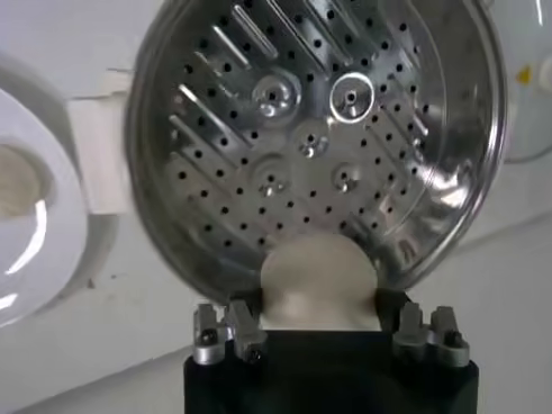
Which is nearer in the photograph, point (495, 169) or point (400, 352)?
point (400, 352)

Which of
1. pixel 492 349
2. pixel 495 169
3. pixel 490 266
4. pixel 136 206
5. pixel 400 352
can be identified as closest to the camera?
pixel 400 352

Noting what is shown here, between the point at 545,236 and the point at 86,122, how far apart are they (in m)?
0.706

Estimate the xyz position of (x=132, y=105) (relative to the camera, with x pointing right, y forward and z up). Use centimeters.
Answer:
(-8.8, 23.3, 6.3)

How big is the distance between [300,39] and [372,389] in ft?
0.872

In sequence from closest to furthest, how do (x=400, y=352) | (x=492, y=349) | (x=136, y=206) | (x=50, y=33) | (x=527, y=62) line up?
(x=400, y=352), (x=136, y=206), (x=50, y=33), (x=492, y=349), (x=527, y=62)

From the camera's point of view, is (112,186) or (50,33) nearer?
(112,186)

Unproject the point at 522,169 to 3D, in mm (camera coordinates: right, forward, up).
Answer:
(422, 600, 65)

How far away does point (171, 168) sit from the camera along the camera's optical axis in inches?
12.53

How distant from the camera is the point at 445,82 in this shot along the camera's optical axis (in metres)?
0.335

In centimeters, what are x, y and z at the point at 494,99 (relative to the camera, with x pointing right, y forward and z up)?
(17.8, 28.7, 8.8)

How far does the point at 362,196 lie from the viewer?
364mm

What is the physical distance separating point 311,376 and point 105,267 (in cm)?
42.7

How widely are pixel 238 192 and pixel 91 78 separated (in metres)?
0.218

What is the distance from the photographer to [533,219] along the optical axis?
65.4 centimetres

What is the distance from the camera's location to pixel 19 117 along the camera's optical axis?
389 millimetres

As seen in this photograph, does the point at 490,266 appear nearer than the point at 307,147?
No

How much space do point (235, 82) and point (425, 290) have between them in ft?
1.444

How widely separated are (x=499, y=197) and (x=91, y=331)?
0.675m

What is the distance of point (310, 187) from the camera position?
35.0cm

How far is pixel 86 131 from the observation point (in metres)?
0.250

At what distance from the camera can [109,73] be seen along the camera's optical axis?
0.297 meters

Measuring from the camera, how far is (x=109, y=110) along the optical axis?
247 millimetres
